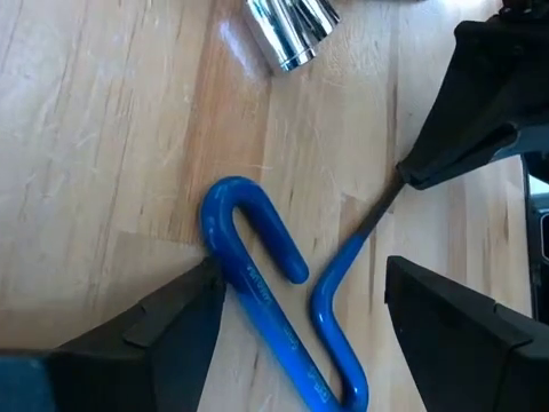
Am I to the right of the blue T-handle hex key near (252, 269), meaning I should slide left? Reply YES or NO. YES
